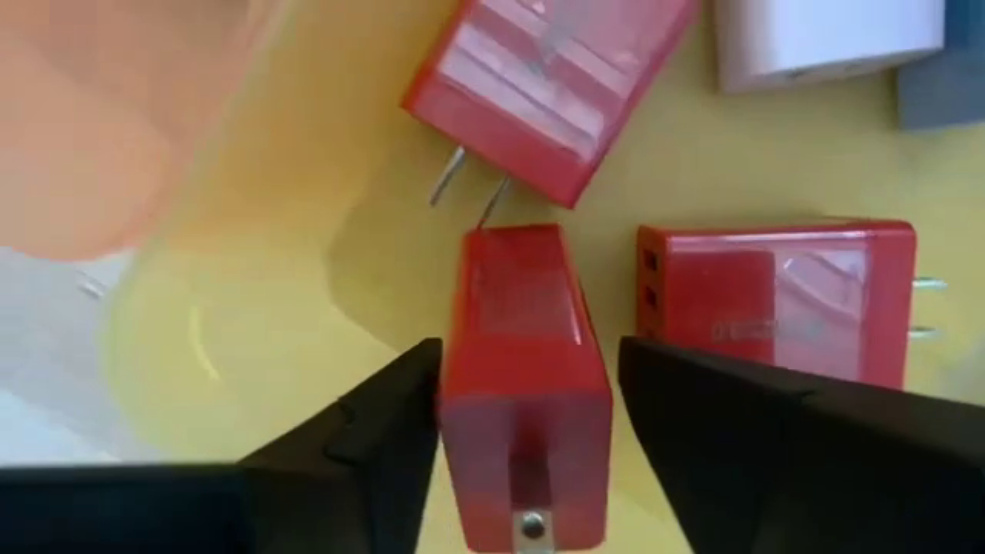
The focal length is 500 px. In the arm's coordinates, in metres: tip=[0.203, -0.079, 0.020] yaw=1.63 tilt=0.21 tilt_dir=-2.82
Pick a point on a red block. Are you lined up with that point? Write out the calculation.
Red block: pixel (525, 402)
Where the gripper would land: (538, 361)
Offset right in the picture ≈ -0.003 m
Offset up in the picture ≈ 0.005 m, after correcting for the viewing angle (in raw pixels, the point is below the landing spot)
Picture right, in the arm's axes = (cos(yaw), sin(yaw)) = (cos(1.63), sin(1.63)) = (-0.059, 0.998)
Picture up, in the arm's axes = (-sin(yaw), cos(yaw)) = (-0.998, -0.059)
Move = offset right · picture right + offset up · picture up = -0.003 · (-0.059, 0.998) + 0.005 · (-0.998, -0.059) = (-0.005, -0.003) m
Target = tip + move = (0.203, -0.079) + (-0.005, -0.003) = (0.198, -0.082) m
Distance to move = √((-0.005)² + (-0.003)²) = 0.006 m
Lined up (within 0.02 m)? 0.006 < 0.02, so yes
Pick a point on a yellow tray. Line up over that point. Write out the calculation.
Yellow tray: pixel (293, 282)
Where the gripper would land: (538, 361)
Offset right in the picture ≈ -0.069 m
Offset up in the picture ≈ 0.011 m
Picture right, in the arm's axes = (cos(yaw), sin(yaw)) = (cos(1.63), sin(1.63)) = (-0.059, 0.998)
Picture up, in the arm's axes = (-sin(yaw), cos(yaw)) = (-0.998, -0.059)
Move = offset right · picture right + offset up · picture up = -0.069 · (-0.059, 0.998) + 0.011 · (-0.998, -0.059) = (-0.007, -0.070) m
Target = tip + move = (0.203, -0.079) + (-0.007, -0.070) = (0.196, -0.149) m
Distance to move = √((-0.007)² + (-0.070)²) = 0.070 m
Lined up before the move (within 0.02 m)? 0.070 ≥ 0.02, so no
